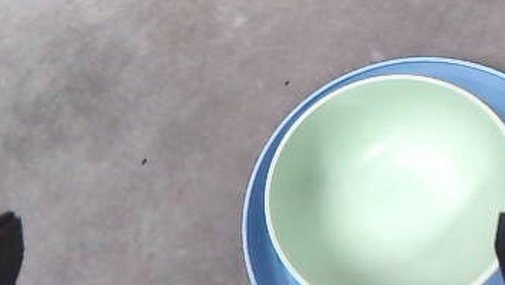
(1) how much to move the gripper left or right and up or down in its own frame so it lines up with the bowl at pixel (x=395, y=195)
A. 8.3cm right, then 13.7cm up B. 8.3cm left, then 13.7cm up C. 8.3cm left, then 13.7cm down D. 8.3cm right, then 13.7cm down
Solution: D.
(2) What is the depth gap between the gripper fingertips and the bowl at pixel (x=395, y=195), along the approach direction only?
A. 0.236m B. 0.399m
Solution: A.
